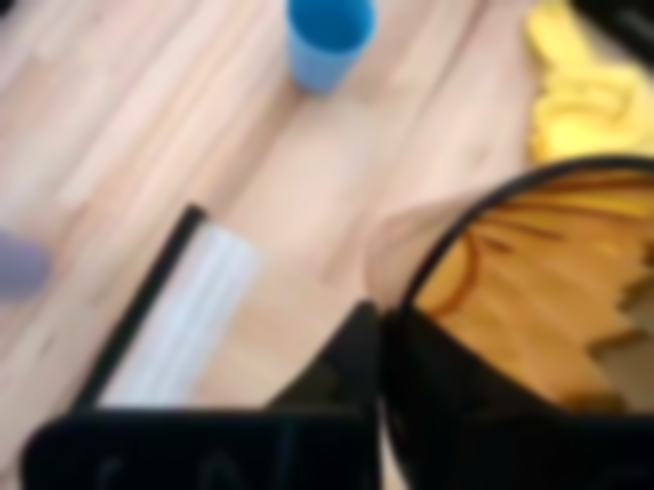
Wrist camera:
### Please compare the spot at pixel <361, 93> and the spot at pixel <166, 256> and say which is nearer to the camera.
The spot at pixel <166, 256>

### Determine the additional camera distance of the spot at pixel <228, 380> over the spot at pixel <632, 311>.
6.2 inches

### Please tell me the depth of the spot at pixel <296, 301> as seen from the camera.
11.9 inches

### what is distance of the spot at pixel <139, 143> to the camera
17.2 inches

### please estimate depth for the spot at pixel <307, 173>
18.3 inches

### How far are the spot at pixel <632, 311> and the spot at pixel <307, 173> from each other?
14.4 inches

